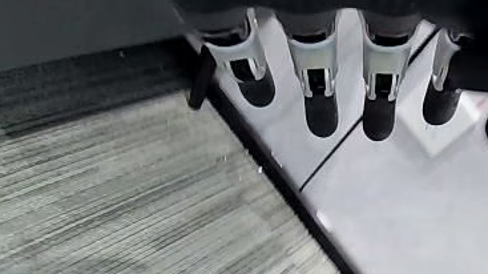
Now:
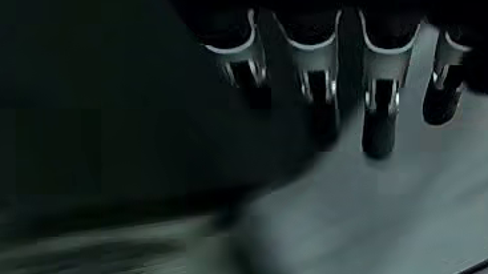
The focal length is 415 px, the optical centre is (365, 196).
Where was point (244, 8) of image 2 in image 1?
on the gripper
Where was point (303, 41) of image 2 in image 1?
on the gripper
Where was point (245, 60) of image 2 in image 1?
on the gripper
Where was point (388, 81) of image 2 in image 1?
on the gripper
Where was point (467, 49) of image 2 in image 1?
on the gripper
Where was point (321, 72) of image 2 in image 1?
on the gripper
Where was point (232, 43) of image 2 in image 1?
on the gripper
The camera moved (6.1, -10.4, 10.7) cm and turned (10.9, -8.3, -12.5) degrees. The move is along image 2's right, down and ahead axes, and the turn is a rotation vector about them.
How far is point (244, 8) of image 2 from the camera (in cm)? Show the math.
Same point in image 1: it moves with the camera, so can't triangulate
Depth by eye ≈ 9.8 cm
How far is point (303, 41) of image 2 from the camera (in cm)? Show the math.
Same point in image 1: it moves with the camera, so can't triangulate
Depth by eye ≈ 12.5 cm
